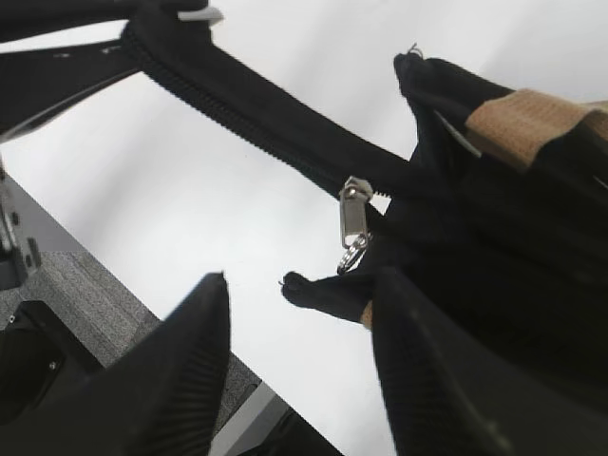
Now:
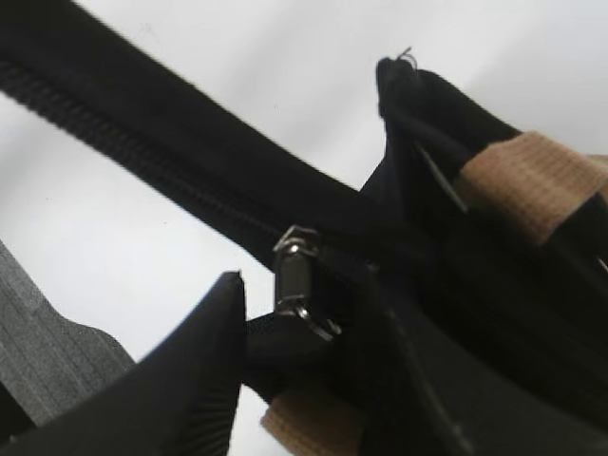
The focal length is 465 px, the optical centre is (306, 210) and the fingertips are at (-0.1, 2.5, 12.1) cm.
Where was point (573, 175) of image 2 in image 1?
[557, 115]
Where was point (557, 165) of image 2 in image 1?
[544, 110]
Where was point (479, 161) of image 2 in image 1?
[477, 114]
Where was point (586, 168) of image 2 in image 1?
[568, 108]
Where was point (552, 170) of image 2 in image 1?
[540, 114]
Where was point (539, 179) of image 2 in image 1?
[527, 120]
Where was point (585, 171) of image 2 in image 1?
[567, 111]
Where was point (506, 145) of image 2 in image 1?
[499, 101]
